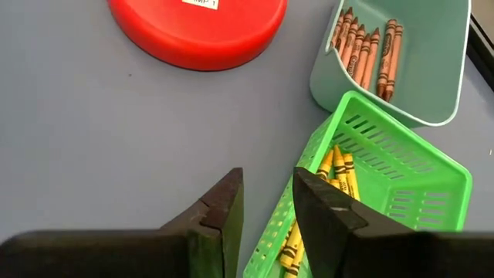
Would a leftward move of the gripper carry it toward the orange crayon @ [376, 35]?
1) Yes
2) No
2) No
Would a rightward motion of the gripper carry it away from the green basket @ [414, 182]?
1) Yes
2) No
2) No
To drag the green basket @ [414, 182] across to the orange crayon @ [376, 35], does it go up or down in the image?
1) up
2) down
1) up
